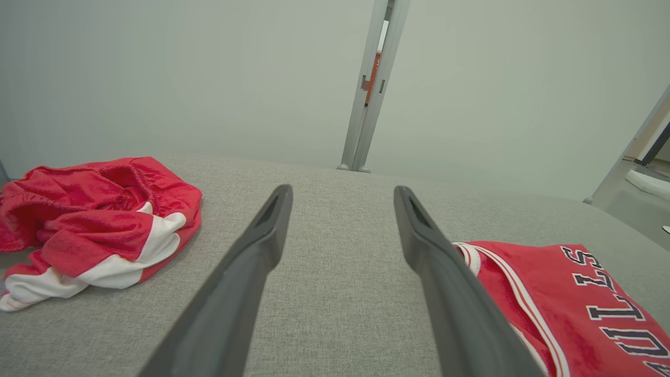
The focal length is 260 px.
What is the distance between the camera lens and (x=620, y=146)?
87.7 centimetres

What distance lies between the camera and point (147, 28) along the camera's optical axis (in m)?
0.56

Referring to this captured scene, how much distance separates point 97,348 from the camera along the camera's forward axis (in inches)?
6.43

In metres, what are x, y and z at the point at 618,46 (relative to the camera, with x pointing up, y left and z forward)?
(0.389, -0.827, 0.695)

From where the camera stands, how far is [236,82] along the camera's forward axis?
643 mm

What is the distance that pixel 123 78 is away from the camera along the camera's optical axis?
0.61 metres

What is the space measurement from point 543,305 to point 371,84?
23.54 inches

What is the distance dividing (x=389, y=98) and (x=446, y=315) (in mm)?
704

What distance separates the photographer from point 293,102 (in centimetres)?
68.3

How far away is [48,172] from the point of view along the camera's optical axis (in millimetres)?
224

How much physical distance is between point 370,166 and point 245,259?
2.472ft

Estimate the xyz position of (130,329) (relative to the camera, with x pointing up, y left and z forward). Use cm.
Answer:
(-10.8, 14.8, 17.8)

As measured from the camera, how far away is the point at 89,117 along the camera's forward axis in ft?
2.10

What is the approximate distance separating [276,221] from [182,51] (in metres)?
0.69

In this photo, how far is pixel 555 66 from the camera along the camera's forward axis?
0.71 metres

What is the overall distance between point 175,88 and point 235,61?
0.17 m

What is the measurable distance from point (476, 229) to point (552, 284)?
0.13 m

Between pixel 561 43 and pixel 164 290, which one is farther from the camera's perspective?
pixel 561 43

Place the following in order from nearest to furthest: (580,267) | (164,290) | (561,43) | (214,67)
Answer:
(164,290) < (580,267) < (214,67) < (561,43)

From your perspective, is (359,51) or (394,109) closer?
(359,51)

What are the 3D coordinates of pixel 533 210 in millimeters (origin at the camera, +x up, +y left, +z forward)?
(-57, -367, 465)

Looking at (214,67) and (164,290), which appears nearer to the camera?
(164,290)

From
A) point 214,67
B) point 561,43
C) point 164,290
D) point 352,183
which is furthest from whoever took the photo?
point 561,43
